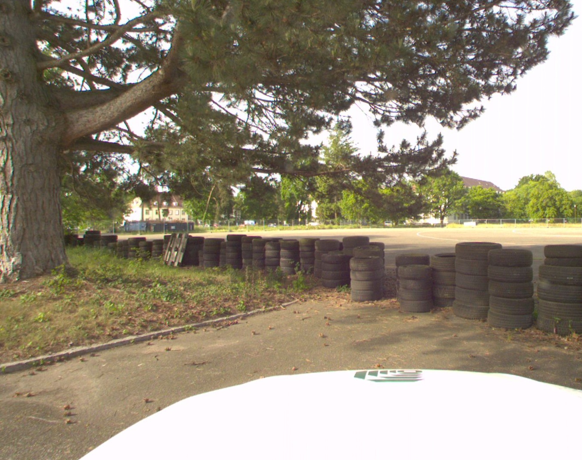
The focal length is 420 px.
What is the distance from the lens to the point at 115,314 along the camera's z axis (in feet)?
21.9

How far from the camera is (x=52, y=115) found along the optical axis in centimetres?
871

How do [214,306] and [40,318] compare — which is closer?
[40,318]

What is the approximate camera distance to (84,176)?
49.8 feet

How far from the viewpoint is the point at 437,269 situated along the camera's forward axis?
6924 mm

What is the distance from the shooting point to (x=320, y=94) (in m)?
3.93

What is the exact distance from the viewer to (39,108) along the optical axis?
872 cm

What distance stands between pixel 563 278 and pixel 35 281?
850 centimetres

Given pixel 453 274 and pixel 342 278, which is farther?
pixel 342 278

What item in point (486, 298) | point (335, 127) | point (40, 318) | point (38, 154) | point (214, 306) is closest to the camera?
point (486, 298)

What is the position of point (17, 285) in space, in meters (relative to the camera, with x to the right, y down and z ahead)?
(-4.40, 0.89, 8.27)

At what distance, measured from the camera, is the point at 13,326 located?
6180 mm

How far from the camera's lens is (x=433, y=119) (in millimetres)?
7676

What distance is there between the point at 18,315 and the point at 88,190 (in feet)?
31.2

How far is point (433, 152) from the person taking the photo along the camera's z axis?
10.7m

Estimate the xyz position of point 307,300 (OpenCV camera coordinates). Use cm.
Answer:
(43, 136, 834)

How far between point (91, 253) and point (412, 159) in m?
12.6

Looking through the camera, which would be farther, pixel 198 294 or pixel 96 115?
pixel 96 115

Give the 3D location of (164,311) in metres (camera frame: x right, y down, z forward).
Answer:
(-1.76, 1.20, 6.87)

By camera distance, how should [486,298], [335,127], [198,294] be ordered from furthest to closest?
[335,127]
[198,294]
[486,298]

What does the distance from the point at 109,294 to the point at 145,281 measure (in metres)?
1.81

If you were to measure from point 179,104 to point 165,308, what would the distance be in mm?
3051

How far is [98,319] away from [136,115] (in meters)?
3.97
